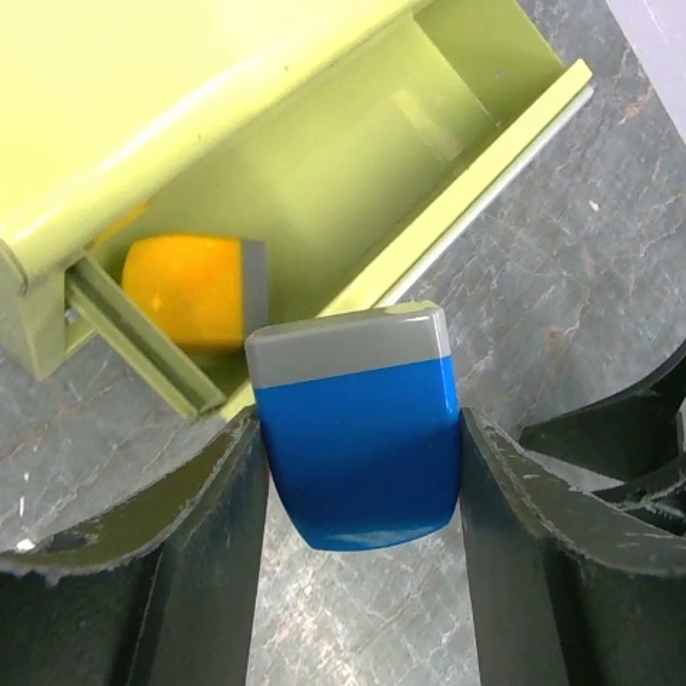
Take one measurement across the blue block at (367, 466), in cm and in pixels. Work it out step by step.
Actual span ≈ 5.3 cm
Endpoints: (342, 316), (381, 547)
Span in the image = √((381 - 342)² + (547 - 316)²) = 234 px
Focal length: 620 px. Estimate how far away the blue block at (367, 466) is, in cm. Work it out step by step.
Distance = focal length · actual span / span in the image = 620 · 5.3 / 234 = 14.0 cm
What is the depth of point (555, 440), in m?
0.385
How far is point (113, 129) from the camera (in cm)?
14.6
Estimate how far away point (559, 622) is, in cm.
7.0
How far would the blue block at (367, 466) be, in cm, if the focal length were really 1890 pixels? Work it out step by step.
Distance = focal length · actual span / span in the image = 1890 · 5.3 / 234 = 42.8 cm
